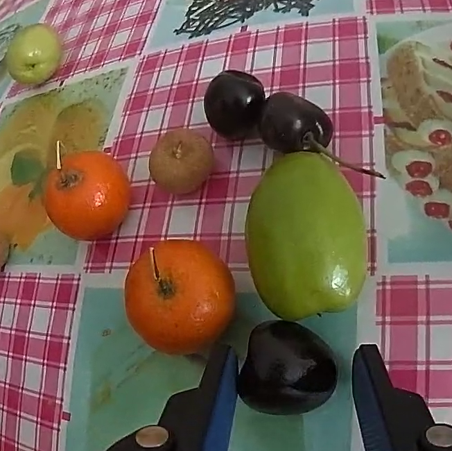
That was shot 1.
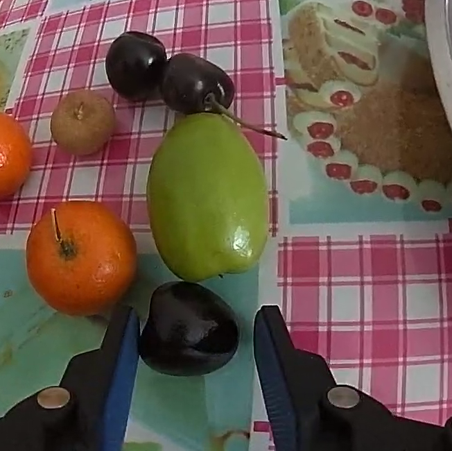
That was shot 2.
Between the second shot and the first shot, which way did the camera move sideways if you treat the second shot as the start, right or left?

left

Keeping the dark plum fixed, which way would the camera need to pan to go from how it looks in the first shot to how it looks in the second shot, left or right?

right

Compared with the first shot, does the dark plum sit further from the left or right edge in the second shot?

right

